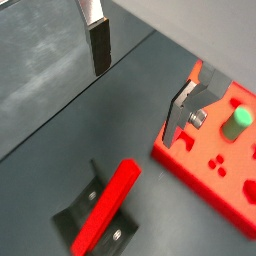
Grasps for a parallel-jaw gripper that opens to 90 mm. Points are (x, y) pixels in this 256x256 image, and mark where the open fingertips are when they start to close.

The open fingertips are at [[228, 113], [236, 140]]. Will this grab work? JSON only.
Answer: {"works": true}

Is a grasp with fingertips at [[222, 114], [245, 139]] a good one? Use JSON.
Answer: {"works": true}

